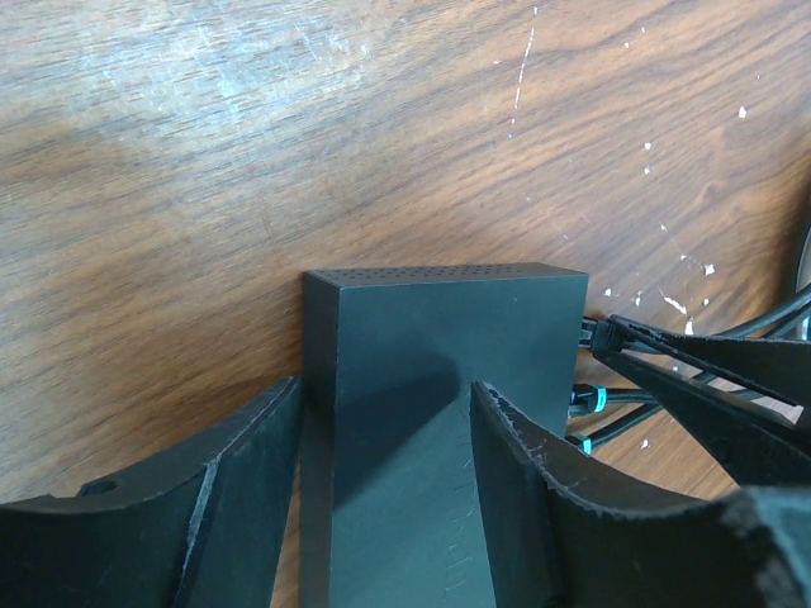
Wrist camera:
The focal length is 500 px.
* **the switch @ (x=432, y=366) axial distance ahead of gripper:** 0.5 centimetres
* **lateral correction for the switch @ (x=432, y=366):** right: 1.4 centimetres
